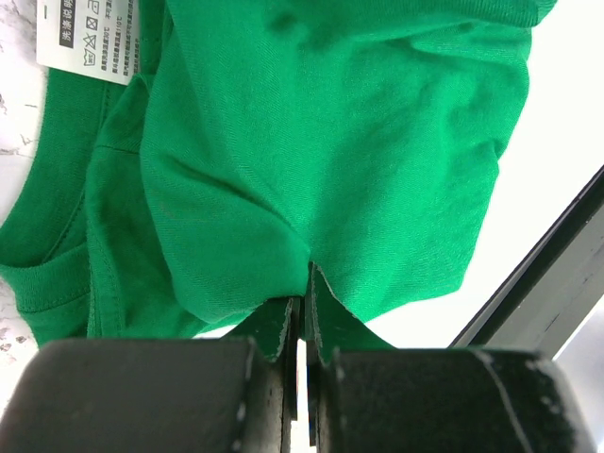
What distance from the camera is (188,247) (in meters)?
0.117

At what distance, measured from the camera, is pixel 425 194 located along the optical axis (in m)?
0.181

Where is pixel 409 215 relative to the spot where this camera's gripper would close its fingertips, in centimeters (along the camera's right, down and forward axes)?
(4.9, -2.4, 2.4)

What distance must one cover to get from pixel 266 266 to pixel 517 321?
11.71 inches

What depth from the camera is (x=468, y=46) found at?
162 mm

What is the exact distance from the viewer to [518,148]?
0.823 ft

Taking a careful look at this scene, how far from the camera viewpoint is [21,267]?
12.8 cm

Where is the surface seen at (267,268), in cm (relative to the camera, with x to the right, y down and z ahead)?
(-1.2, 1.2, 11.4)

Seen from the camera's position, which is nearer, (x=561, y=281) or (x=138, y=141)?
(x=138, y=141)

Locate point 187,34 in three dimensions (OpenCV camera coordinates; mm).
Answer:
(-34, -54, 103)

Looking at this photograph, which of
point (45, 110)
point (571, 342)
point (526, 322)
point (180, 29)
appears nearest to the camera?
point (180, 29)

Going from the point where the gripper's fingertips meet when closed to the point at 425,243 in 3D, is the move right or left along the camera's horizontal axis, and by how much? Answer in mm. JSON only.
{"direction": "right", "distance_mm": 63}

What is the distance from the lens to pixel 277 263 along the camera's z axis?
0.377 ft

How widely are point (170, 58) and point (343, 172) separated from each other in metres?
0.076

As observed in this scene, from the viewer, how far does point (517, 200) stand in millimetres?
270

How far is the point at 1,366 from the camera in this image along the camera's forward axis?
5.72 inches

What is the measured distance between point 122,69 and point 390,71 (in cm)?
10.3

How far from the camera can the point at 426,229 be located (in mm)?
191

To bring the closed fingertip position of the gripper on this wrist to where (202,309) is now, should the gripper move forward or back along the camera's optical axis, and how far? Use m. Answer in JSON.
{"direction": "back", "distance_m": 0.028}

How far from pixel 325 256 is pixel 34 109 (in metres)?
0.116

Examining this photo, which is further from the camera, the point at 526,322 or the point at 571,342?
the point at 571,342

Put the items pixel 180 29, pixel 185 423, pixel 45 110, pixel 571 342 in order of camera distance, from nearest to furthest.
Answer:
pixel 185 423 < pixel 180 29 < pixel 45 110 < pixel 571 342

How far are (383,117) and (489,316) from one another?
0.229 meters

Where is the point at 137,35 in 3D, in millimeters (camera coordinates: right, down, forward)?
(-60, -68, 130)

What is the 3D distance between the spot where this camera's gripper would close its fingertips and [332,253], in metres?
0.015

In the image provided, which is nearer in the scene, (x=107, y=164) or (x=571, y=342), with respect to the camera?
(x=107, y=164)

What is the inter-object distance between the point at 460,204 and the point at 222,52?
0.490 feet
